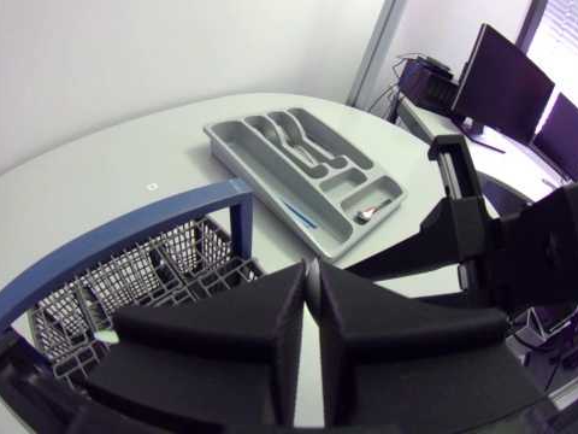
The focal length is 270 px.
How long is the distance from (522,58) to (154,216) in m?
1.478

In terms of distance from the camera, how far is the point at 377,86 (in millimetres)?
1254

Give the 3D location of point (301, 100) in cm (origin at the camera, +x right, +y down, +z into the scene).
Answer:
(3.8, -38.2, 84.3)

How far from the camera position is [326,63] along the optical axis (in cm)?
99.2

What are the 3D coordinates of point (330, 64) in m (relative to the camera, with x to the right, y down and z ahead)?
(0.166, -0.638, 1.010)

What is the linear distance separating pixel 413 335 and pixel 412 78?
56.36 inches

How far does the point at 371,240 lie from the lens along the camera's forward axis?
1.543 ft

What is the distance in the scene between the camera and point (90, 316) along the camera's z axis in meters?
0.167

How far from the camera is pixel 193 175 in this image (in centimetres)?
48.4

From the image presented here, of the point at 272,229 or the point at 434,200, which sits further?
the point at 434,200

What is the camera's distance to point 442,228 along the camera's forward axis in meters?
0.110

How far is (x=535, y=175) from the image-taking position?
108.4cm

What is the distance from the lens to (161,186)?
44.7 centimetres

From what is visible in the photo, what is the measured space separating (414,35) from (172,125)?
1500mm

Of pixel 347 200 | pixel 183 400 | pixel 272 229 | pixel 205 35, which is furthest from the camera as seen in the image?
pixel 205 35

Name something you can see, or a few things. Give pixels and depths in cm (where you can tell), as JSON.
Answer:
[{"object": "small spoon", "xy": [373, 211]}, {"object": "blue handle", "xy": [117, 242], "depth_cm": 12.1}, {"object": "grey drawer organizer", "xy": [265, 191], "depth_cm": 42.6}]

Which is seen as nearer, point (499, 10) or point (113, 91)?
point (113, 91)

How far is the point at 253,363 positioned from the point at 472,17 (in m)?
2.071
